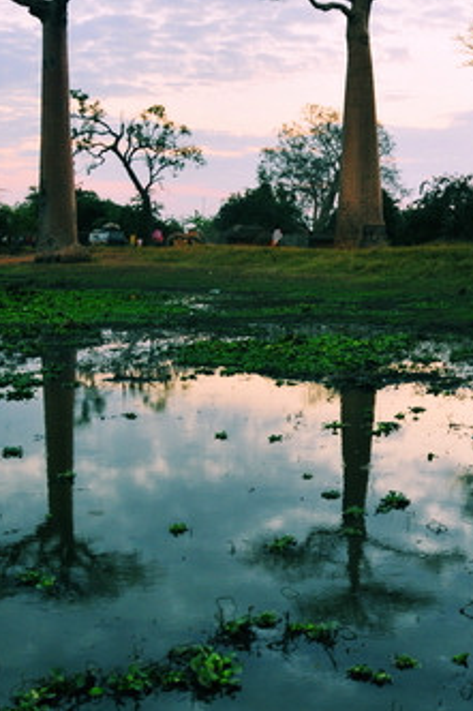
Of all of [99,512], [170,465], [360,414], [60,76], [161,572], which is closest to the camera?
[161,572]

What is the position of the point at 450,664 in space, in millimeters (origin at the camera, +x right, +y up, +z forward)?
(791, -1143, 3877)

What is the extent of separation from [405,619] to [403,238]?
148ft

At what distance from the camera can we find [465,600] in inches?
179

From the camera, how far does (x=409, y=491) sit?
20.9 ft

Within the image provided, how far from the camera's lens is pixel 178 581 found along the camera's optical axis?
4.77m

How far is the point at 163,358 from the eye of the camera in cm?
1267

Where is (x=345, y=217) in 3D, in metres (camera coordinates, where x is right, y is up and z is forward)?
(3.76, 4.75, 36.25)

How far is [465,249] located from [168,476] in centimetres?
2352

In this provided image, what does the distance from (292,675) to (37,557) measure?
1775 mm

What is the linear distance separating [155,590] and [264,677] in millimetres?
1010

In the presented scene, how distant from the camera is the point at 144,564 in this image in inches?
198

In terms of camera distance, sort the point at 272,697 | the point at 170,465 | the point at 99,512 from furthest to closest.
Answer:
the point at 170,465, the point at 99,512, the point at 272,697

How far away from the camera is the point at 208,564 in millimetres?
5025

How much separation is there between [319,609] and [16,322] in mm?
13299

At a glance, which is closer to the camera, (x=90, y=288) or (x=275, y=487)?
(x=275, y=487)

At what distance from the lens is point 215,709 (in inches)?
139

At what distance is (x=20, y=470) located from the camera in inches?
273

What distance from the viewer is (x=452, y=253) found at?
2895 cm

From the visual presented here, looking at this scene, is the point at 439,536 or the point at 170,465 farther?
the point at 170,465

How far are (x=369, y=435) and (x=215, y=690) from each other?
4.53m

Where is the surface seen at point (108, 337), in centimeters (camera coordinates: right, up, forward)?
(-181, 26, 1500)

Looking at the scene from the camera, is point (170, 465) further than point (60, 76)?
No
